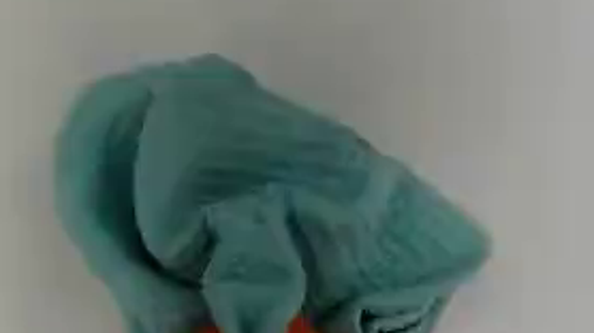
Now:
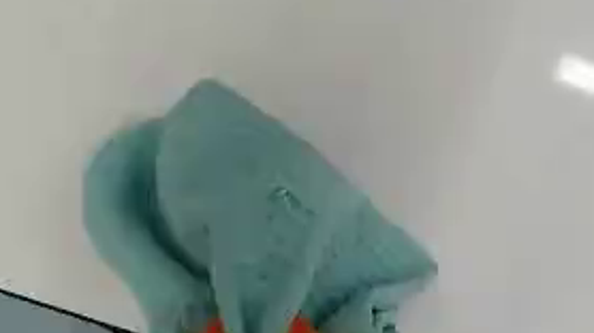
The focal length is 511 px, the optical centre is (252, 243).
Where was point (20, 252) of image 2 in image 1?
out of view
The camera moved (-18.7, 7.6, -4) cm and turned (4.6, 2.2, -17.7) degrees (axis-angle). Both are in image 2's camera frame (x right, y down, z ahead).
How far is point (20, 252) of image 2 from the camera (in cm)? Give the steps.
In image 1: out of view, so can't triangulate
Estimated depth ~ 25.6 cm
